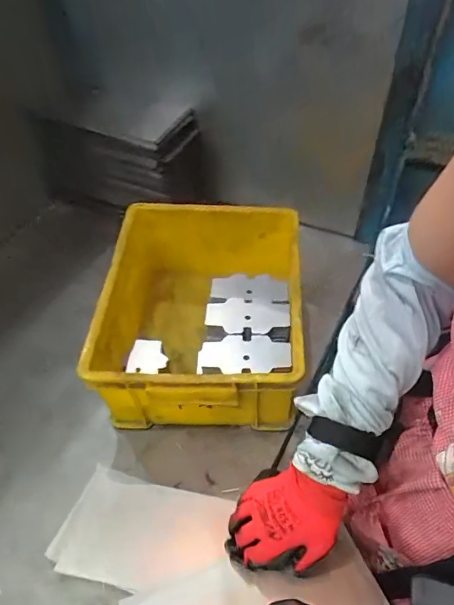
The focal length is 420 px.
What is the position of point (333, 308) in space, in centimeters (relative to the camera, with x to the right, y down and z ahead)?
(19.2, 2.0, 75.3)

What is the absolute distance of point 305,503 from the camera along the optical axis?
360 mm

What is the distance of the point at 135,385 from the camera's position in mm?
494

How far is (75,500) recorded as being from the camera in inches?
19.63

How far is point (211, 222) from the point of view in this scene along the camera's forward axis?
28.21 inches

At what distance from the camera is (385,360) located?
1.180ft

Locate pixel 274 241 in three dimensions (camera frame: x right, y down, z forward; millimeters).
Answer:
(82, -86, 726)

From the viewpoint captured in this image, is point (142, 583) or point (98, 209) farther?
point (98, 209)

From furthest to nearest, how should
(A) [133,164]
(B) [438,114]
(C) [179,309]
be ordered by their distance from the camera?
(B) [438,114]
(A) [133,164]
(C) [179,309]

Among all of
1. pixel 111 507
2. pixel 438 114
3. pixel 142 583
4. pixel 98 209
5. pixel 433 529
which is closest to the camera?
pixel 433 529

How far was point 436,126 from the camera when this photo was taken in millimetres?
1397

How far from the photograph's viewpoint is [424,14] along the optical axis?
65.8 cm

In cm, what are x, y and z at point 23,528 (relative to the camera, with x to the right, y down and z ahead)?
(-24.1, 27.1, 47.3)

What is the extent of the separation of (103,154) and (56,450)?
1.726ft

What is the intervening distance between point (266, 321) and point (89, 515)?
322mm

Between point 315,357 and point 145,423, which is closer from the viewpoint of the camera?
point 145,423

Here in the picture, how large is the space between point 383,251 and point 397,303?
45 millimetres

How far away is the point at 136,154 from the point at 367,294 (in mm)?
589

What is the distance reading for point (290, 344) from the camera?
1.650ft

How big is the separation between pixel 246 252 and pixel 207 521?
43.1 cm

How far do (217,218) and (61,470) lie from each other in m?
0.44

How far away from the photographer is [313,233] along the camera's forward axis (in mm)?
875

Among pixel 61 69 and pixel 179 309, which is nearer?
pixel 179 309
